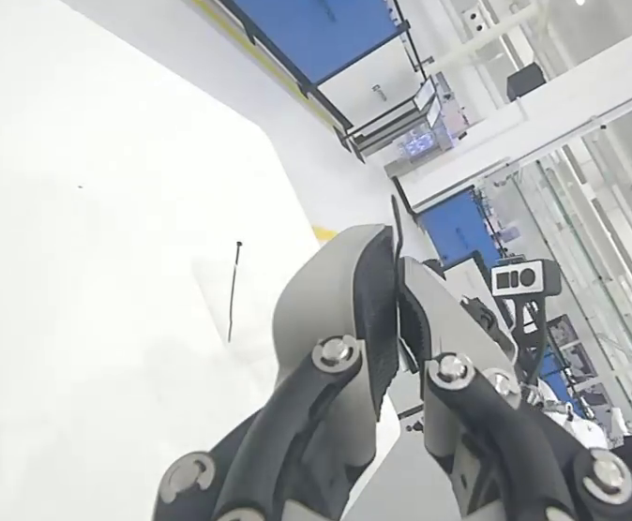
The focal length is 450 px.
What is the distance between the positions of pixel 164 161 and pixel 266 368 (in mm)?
247

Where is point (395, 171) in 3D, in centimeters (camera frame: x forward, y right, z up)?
(464.2, 90.1, 100.7)

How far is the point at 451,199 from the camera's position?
443.1 cm

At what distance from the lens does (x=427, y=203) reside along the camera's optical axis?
4.310 m

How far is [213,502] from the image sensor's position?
0.247 feet

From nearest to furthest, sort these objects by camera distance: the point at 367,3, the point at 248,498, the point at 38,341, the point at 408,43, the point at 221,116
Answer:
the point at 248,498 < the point at 38,341 < the point at 221,116 < the point at 367,3 < the point at 408,43

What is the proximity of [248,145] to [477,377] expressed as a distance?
25.71 inches

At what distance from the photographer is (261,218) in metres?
0.618

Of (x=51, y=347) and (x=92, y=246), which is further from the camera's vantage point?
(x=92, y=246)

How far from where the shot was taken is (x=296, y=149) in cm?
270.4

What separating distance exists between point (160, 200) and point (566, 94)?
13.014 ft

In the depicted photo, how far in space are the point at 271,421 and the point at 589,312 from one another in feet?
19.714

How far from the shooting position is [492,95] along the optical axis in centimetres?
484.1

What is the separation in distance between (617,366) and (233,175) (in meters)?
5.913

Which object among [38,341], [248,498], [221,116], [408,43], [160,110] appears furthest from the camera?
[408,43]

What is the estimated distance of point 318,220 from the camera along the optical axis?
246.4 centimetres

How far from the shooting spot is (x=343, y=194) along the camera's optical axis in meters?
3.128

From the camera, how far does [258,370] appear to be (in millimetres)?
456

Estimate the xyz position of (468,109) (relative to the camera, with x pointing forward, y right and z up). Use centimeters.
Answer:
(494.1, 188.7, 188.2)

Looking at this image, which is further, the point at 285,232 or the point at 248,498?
the point at 285,232

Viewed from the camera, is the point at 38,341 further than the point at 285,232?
No

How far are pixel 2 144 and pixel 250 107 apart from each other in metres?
2.175

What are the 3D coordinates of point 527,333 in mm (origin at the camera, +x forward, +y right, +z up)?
(393, 213, -74)
